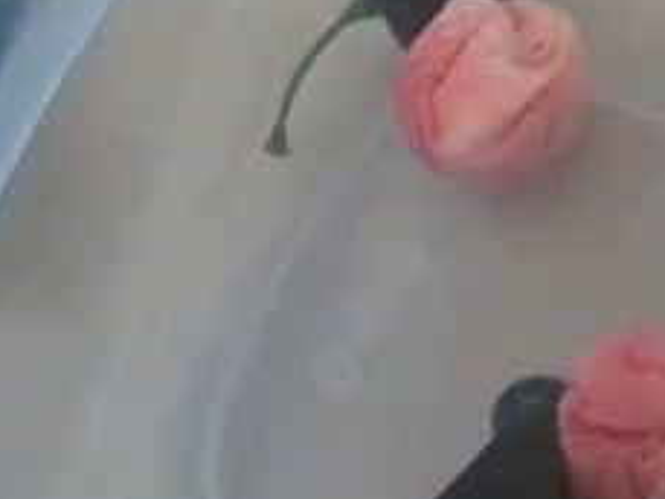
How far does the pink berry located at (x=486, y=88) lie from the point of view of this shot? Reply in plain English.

Close to 12.5 cm.

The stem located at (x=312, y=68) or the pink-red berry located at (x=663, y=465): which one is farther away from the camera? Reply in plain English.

That's the stem.

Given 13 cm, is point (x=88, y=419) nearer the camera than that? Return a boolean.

false

